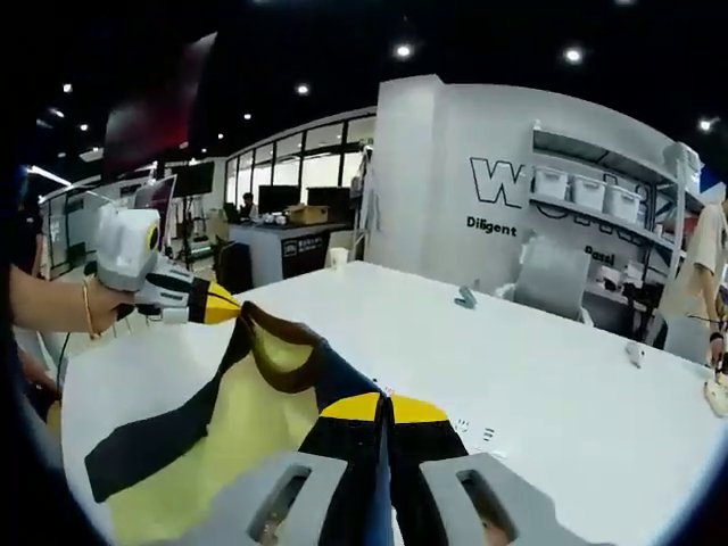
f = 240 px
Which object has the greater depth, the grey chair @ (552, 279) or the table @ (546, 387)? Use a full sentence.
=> Of the grey chair @ (552, 279) and the table @ (546, 387), the one with the larger depth is the grey chair.
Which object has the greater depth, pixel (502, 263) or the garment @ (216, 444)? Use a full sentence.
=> Of pixel (502, 263) and the garment @ (216, 444), the one with the larger depth is pixel (502, 263).
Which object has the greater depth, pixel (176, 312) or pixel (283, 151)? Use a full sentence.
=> Of pixel (176, 312) and pixel (283, 151), the one with the larger depth is pixel (283, 151).
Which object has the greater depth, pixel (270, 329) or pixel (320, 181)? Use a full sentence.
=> Of pixel (270, 329) and pixel (320, 181), the one with the larger depth is pixel (320, 181).
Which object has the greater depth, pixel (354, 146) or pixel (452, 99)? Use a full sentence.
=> Of pixel (354, 146) and pixel (452, 99), the one with the larger depth is pixel (354, 146).
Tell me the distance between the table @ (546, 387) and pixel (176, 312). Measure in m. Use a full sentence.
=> Pixel (176, 312) lies at a distance from the table @ (546, 387) of about 0.58 m.
